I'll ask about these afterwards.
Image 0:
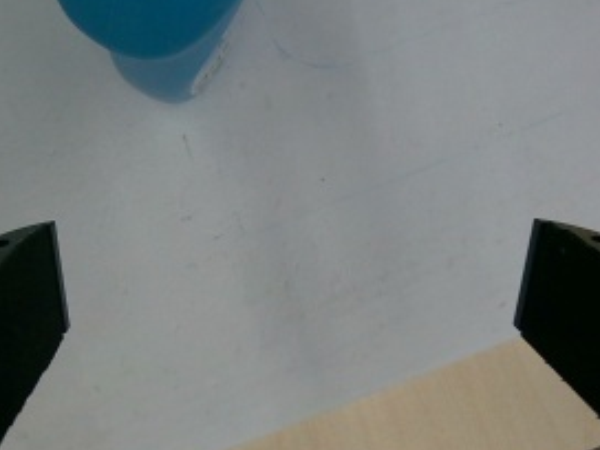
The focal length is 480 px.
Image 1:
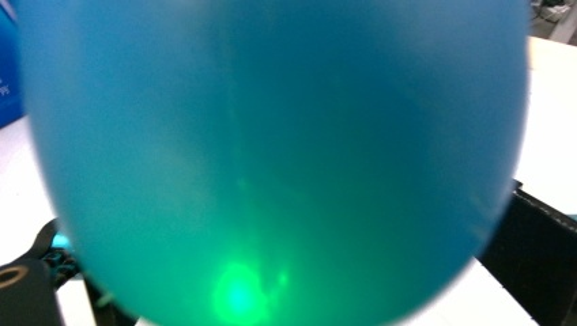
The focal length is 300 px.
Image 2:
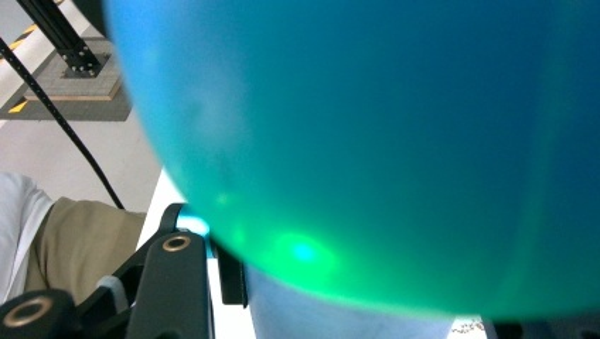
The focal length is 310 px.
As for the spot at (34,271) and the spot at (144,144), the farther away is the spot at (144,144).
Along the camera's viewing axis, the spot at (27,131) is 1308 mm out.
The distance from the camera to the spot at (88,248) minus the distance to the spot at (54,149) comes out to -867 mm.
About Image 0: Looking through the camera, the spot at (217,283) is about 275 mm away.
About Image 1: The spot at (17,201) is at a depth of 228 mm.
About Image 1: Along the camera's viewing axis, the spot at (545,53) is 253 mm out.
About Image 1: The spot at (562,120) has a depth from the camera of 205 mm.
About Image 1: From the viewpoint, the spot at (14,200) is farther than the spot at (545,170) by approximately 46 mm.
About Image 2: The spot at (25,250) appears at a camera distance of 344 mm.
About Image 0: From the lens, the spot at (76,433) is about 271 mm away.
